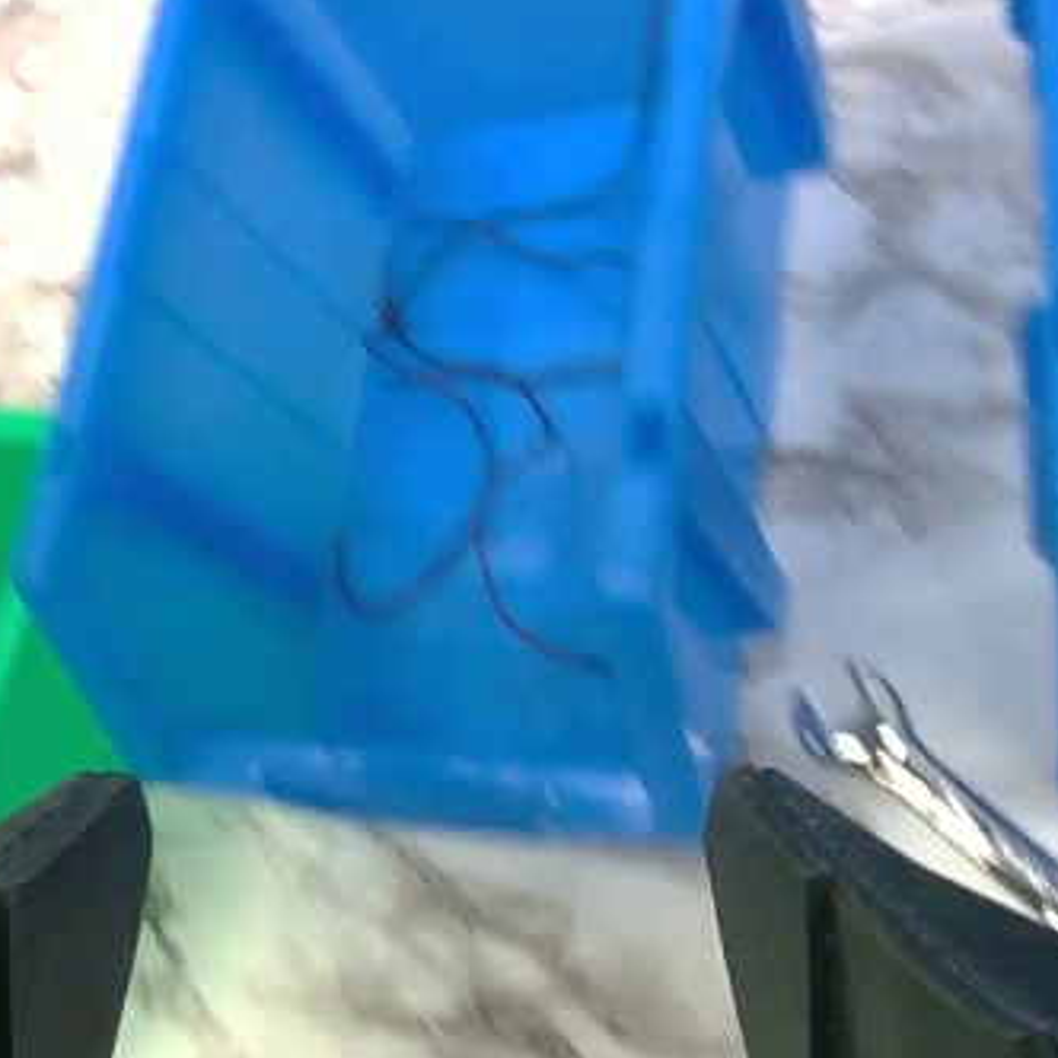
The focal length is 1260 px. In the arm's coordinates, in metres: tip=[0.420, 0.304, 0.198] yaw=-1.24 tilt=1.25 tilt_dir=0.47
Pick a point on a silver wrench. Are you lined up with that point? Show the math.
Silver wrench: at (874, 740)
Going straight down, the gripper lands at: (750, 945)
Gap right in the image: about 0.035 m
Gap up in the image: about 0.046 m
Image right, in the arm's axes = (cos(yaw), sin(yaw)) = (cos(-1.24), sin(-1.24)) = (0.325, -0.946)
Image up, in the arm's axes = (-sin(yaw), cos(yaw)) = (0.946, 0.325)
Move = gap right * image right + gap up * image up = 0.035 * (0.325, -0.946) + 0.046 * (0.946, 0.325) = (0.055, -0.018) m
Goal = tip + move = (0.420, 0.304) + (0.055, -0.018) = (0.475, 0.286) m
Distance to move = sqrt(0.055^2 + (-0.018)^2) = 0.058 m
Lined up (within 0.02 m)? 0.058 >= 0.02, so no
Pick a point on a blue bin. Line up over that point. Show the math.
Blue bin: at (393, 530)
Going straight down, the gripper lands at: (750, 945)
Gap right in the image: about -0.093 m
Gap up in the image: about 0.125 m
Image right, in the arm's axes = (cos(yaw), sin(yaw)) = (cos(-1.24), sin(-1.24)) = (0.325, -0.946)
Image up, in the arm's axes = (-sin(yaw), cos(yaw)) = (0.946, 0.325)
Move = gap right * image right + gap up * image up = -0.093 * (0.325, -0.946) + 0.125 * (0.946, 0.325) = (0.088, 0.129) m
Goal = tip + move = (0.420, 0.304) + (0.088, 0.129) = (0.508, 0.433) m
Distance to move = sqrt(0.088^2 + 0.129^2) = 0.156 m
Already lined up (within 0.02 m)? 0.156 >= 0.02, so no
